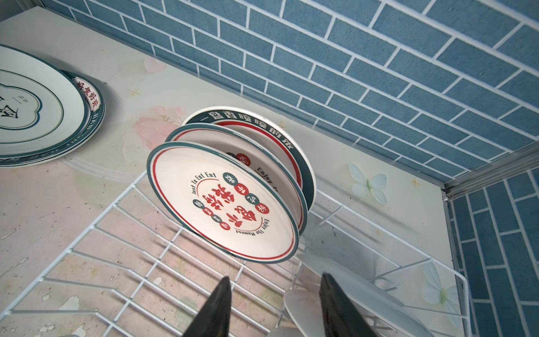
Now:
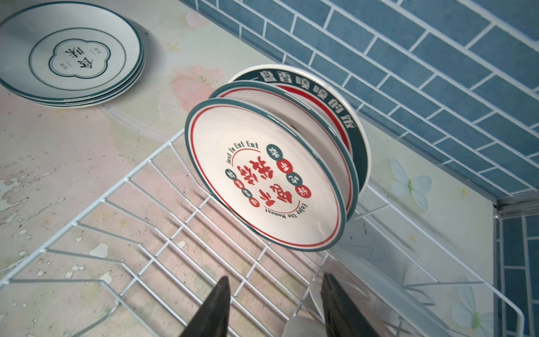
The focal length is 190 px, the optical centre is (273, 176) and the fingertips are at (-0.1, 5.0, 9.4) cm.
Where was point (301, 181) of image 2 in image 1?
[258, 200]
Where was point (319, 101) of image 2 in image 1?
[262, 130]
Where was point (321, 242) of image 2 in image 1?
[285, 252]
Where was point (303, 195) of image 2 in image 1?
[263, 211]
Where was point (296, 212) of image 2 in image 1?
[261, 228]
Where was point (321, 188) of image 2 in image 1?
[274, 203]
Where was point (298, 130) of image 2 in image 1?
[247, 158]
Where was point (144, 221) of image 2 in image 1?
[117, 265]
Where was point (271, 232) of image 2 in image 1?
[245, 251]
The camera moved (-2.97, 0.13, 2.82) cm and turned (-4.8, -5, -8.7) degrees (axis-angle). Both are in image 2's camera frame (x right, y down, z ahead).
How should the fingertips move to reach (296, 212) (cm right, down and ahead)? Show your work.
In image 1: (261, 228)
Lens distortion: small
With the camera's turn undone = (261, 228) rotated by (4.8, 5, 8.7) degrees = (271, 210)
Disparity in x = 271 - 296 = -25 px
Pixels from centre = 271 - 273 = -2 px
Depth = (focal length · move right - pixels from centre · move ahead) / disparity = (190 · (-2.97) - (-2) · 2.82) / (-25) = (-564.3 - (-5.64)) / (-25) = -558.66 / (-25) = 22.3 cm
Right of the camera ≈ 2.6 cm
Down from the camera ≈ 3.9 cm
From the fingertips = (right, down, depth) - fingertips = (2.6, 3.9, 22.3) - (-0.1, 5.0, 9.4) = (2.7, -1.1, 12.9) cm
Would closing now pinch that exact spot? no
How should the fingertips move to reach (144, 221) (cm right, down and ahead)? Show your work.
In image 1: (117, 265)
Lens distortion: small
With the camera's turn undone = (117, 265) rotated by (4.8, 5, 8.7) degrees = (138, 221)
Disparity in x = 138 - 144 = -6 px, too small to triangulate
Estimated depth ≈ 27.5 cm
Right of the camera ≈ -18.7 cm
Down from the camera ≈ 6.2 cm
From the fingertips = (right, down, depth) - fingertips = (-18.7, 6.2, 27.5) - (-0.1, 5.0, 9.4) = (-18.6, 1.2, 18.1) cm
Would closing now pinch that exact spot? no
